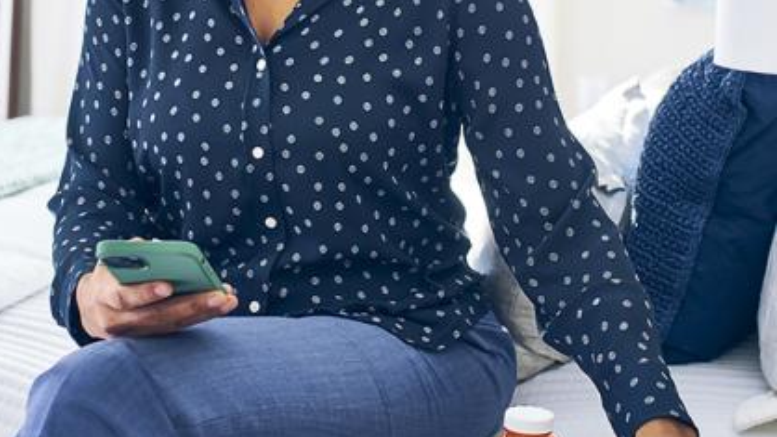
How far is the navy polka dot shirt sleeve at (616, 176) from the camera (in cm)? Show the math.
Edges: (616, 86), (524, 380)
Real span: about 35.5 cm
Span in pixels = sqrt((616 - 524)^2 + (380 - 86)^2) = 308 px
Focal length: about 1590 px
Depth = focal length * real span / span in pixels = 1590 * 35.5 / 308 = 183.3 cm
